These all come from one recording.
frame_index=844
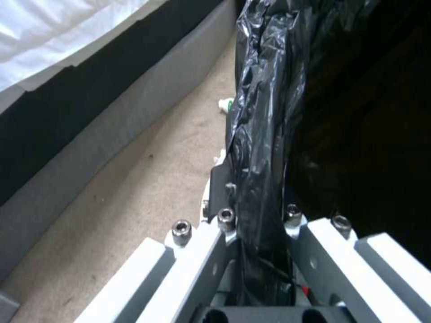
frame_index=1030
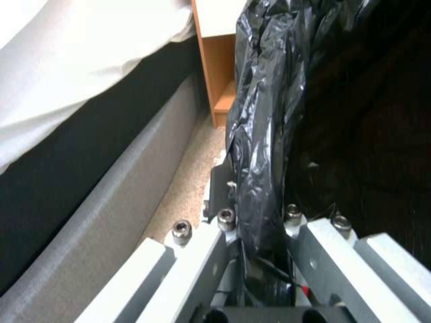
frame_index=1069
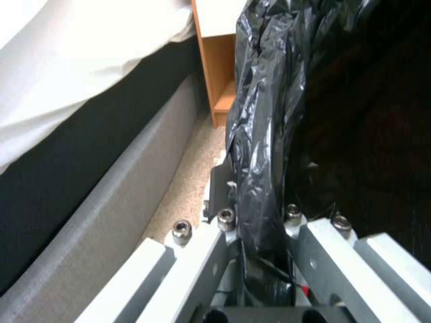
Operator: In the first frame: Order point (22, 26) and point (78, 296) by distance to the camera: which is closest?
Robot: point (22, 26)
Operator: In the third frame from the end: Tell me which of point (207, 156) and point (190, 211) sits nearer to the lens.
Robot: point (190, 211)
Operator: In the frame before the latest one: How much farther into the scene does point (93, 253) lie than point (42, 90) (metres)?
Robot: 0.111 m
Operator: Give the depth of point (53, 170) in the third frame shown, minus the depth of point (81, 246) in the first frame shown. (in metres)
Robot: -0.199 m
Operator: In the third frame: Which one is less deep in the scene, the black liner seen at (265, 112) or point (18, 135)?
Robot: the black liner seen at (265, 112)
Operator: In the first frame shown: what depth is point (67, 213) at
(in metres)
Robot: 0.689 m
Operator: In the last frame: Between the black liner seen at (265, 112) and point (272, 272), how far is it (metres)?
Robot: 0.053 m
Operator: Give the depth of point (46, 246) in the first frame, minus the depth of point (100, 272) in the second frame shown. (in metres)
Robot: 0.147 m
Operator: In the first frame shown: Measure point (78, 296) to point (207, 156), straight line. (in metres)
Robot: 0.436 m
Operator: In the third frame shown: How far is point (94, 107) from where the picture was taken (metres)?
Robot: 0.446 m
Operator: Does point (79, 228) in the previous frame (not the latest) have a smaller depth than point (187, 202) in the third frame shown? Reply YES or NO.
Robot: YES
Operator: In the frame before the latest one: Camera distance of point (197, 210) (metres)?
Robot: 0.607 m
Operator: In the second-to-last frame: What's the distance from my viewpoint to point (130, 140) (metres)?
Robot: 0.553 m
